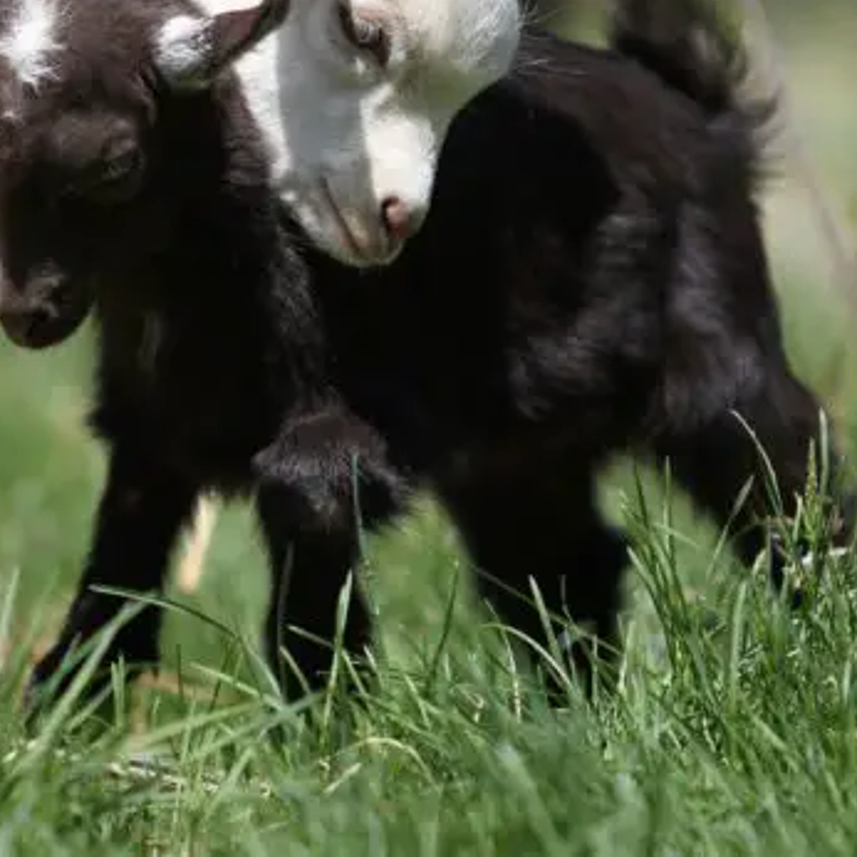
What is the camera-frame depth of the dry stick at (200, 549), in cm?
1093.0
